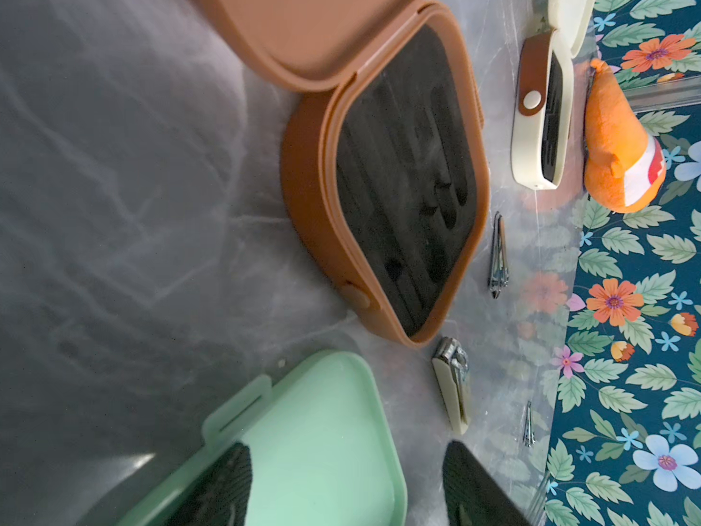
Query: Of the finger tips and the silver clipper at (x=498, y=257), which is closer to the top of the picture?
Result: The silver clipper at (x=498, y=257) is closer to the top edge than the finger tips.
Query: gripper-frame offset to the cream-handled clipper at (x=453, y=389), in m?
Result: In the end effector's own frame, reaching the cream-handled clipper at (x=453, y=389) takes a move of 0.064m right, 0.064m down and 0.089m forward.
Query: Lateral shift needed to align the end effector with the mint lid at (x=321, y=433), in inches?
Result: Seen from the wrist camera, the mint lid at (x=321, y=433) is offset from the fingertips by 0.5in left.
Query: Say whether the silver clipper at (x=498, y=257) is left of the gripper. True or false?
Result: False
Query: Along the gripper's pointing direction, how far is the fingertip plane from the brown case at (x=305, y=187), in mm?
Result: Counting only the direction the gripper points, the brown case at (x=305, y=187) is ahead of the jaw tips by 31mm.
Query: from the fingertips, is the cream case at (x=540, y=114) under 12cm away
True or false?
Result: False
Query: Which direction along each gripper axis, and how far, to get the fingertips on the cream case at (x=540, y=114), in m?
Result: Measured from the fingertips in the gripper's frame, the cream case at (x=540, y=114) lies 0.141m right, 0.083m up and 0.203m forward.
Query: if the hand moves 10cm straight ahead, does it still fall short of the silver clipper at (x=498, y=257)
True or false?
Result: True
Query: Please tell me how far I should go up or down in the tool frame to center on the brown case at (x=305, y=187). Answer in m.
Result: The gripper's vertical error to the brown case at (x=305, y=187), expressed in its own frame, is 0.068m up.
